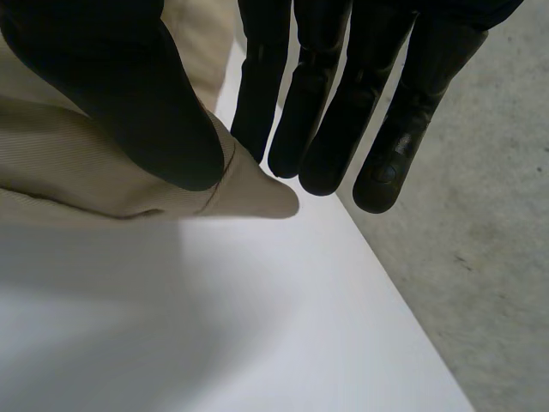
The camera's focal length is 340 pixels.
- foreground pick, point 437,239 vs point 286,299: point 286,299
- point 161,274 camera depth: 21.4 centimetres
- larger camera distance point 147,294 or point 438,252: point 438,252
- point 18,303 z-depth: 15.2 centimetres
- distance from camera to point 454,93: 52.1 centimetres
